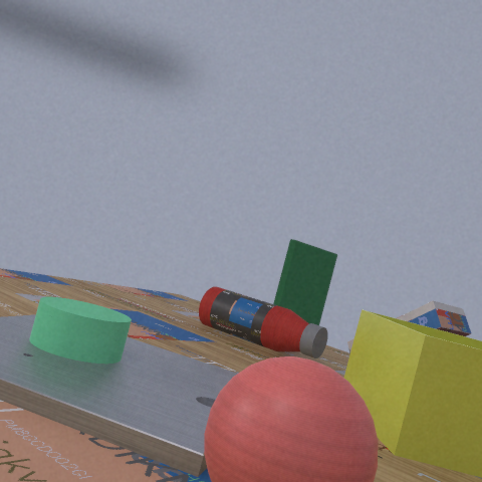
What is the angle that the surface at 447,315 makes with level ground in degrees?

54

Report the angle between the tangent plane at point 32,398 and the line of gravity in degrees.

1

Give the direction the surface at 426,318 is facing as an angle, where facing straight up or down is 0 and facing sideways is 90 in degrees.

90

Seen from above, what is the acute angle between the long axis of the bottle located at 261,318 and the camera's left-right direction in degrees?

33

